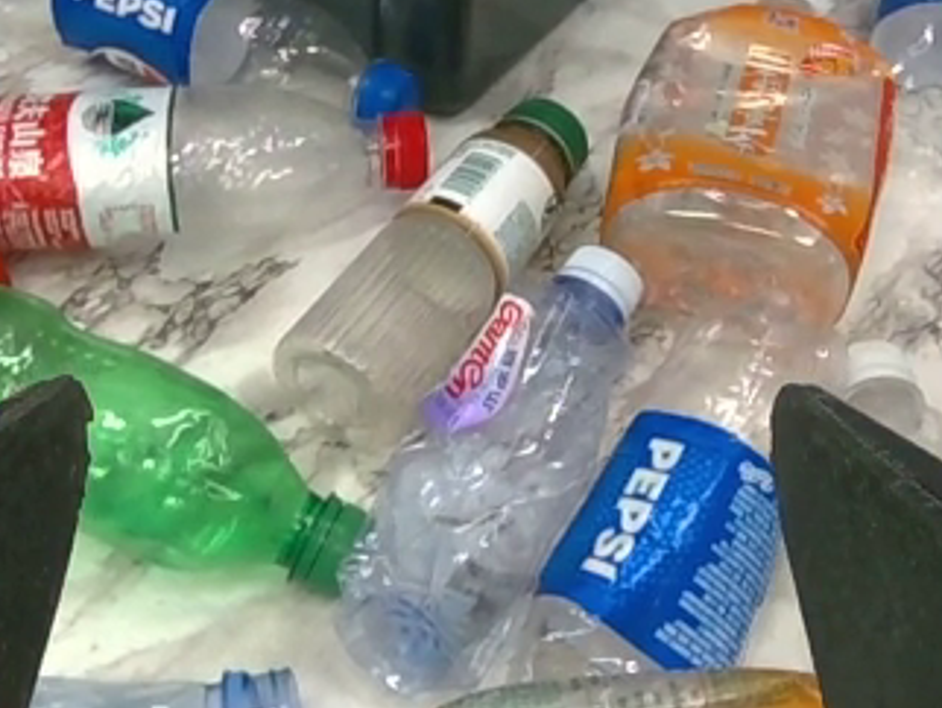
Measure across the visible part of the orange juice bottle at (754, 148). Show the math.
Real size ≈ 10.2 cm
Edges: (624, 122), (882, 175)
Size in pixels = √((882 - 624)² + (175 - 122)²) = 263 px
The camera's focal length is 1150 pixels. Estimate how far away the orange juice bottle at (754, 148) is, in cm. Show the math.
Depth = focal length × real size / size in pixels = 1150 × 10.2 / 263 = 44.6 cm
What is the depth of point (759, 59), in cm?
49.0
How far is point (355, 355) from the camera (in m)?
0.393
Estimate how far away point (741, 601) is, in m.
0.356
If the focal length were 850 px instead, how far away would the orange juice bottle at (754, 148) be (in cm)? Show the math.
Depth = focal length × real size / size in pixels = 850 × 10.2 / 263 = 33.0 cm
